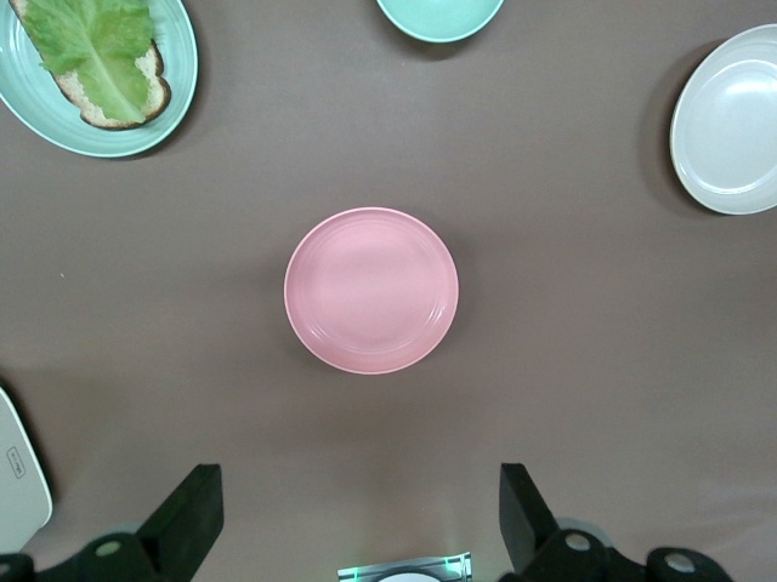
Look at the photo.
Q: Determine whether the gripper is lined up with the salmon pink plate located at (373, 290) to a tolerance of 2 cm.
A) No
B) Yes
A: A) No
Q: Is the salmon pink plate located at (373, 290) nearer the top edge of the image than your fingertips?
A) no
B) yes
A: B) yes
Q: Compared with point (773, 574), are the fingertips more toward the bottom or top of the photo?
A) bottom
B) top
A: B) top
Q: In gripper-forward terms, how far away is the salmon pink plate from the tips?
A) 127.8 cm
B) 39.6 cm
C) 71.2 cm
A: B) 39.6 cm
